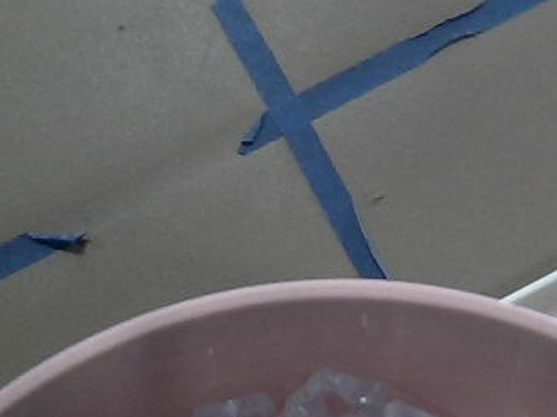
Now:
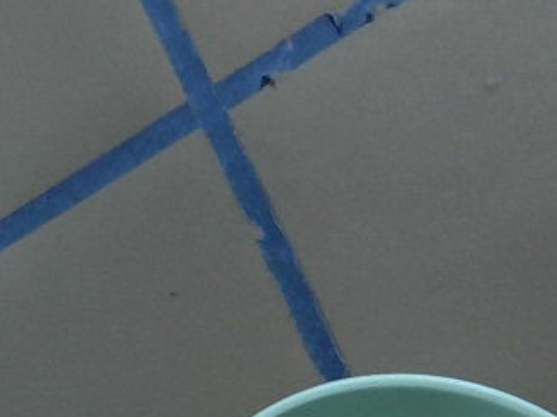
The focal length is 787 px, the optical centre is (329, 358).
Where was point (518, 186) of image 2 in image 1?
out of view
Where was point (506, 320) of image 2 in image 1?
out of view
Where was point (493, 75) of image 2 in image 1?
out of view
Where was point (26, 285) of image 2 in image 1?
out of view
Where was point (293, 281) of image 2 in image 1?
out of view
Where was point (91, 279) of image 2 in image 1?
out of view
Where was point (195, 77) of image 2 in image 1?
out of view
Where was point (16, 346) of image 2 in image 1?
out of view
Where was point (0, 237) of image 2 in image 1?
out of view
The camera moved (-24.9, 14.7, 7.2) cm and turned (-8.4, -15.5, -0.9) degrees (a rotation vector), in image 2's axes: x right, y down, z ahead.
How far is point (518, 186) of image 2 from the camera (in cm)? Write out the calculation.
In image 1: out of view, so can't triangulate
Depth: about 22.6 cm
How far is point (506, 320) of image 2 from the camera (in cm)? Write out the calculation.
In image 1: out of view, so can't triangulate
Depth: about 22.7 cm
